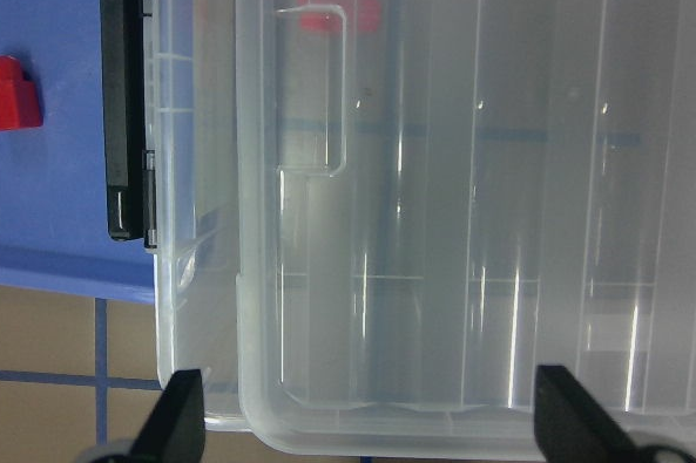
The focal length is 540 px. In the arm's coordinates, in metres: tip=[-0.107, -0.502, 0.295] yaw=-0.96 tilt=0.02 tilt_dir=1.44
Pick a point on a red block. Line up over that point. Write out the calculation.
Red block: at (8, 100)
Where the gripper would land: (345, 216)
Offset right in the picture ≈ -0.257 m
Offset up in the picture ≈ 0.100 m
Picture right, in the arm's axes = (cos(yaw), sin(yaw)) = (cos(-0.96), sin(-0.96)) = (0.574, -0.819)
Picture up, in the arm's axes = (-sin(yaw), cos(yaw)) = (0.819, 0.574)
Move = offset right * picture right + offset up * picture up = -0.257 * (0.574, -0.819) + 0.100 * (0.819, 0.574) = (-0.066, 0.268) m
Goal = tip + move = (-0.107, -0.502) + (-0.066, 0.268) = (-0.173, -0.234) m
Distance to move = sqrt((-0.066)^2 + 0.268^2) = 0.276 m
Lined up to begin with (within 0.02 m)? 0.276 >= 0.02, so no
